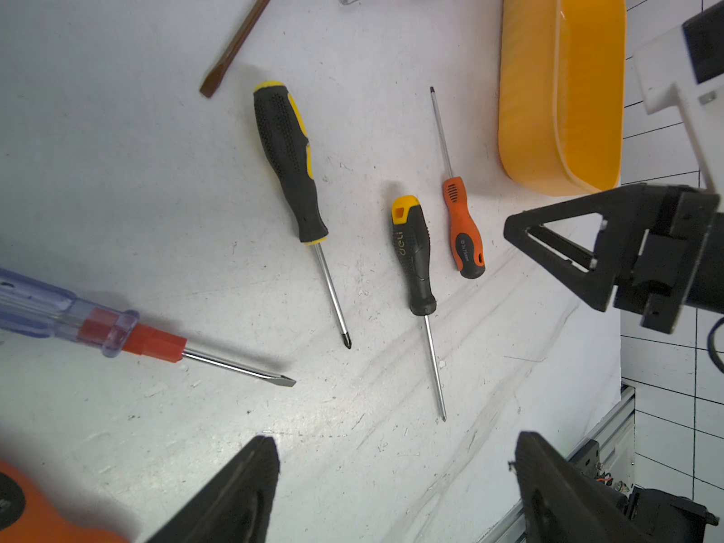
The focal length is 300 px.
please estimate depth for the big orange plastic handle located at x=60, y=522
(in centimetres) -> 13.4 cm
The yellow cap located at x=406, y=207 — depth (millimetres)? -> 215 mm
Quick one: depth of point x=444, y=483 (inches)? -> 10.9 in
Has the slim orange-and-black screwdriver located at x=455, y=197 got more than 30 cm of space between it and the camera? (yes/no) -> no
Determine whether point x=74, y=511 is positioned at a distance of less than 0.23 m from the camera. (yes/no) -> yes
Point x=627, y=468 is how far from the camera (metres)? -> 0.537 m
